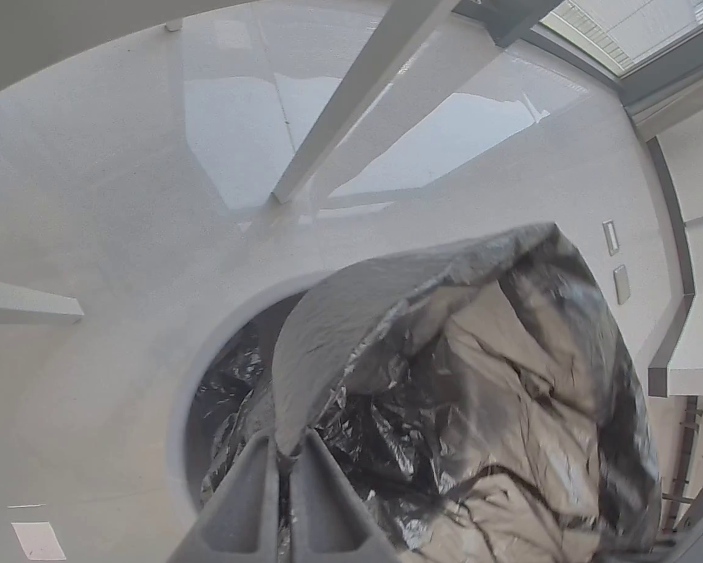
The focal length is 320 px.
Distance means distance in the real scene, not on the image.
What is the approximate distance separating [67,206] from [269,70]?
390mm

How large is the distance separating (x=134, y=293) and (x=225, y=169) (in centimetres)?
21.4

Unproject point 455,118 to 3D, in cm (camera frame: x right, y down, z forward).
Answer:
(24.3, -35.0, 65.7)

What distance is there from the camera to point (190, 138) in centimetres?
38.7

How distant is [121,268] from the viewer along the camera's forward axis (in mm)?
330

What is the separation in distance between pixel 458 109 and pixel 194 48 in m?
0.57

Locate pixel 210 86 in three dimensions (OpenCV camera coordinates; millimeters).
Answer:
(-206, -305, 408)

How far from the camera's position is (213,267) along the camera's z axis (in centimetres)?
38.9

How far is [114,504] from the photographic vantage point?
0.29 m

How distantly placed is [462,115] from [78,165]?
29.67 inches

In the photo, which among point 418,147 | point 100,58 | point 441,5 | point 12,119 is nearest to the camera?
point 441,5

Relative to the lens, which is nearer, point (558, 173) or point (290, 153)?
point (290, 153)

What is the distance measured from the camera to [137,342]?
33.2 centimetres

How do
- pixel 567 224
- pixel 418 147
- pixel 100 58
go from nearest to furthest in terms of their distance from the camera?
1. pixel 100 58
2. pixel 418 147
3. pixel 567 224

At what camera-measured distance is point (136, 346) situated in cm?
33.1

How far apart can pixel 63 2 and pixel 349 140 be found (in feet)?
1.70

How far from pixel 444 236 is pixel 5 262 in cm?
69.6

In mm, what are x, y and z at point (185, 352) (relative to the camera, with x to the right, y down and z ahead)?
(-205, 93, 360)

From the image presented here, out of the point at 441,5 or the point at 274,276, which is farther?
the point at 274,276

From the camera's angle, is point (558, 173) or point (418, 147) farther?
point (558, 173)

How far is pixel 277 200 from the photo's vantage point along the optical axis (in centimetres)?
44.2

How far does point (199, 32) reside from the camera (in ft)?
1.33

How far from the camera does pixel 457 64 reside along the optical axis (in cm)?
70.6
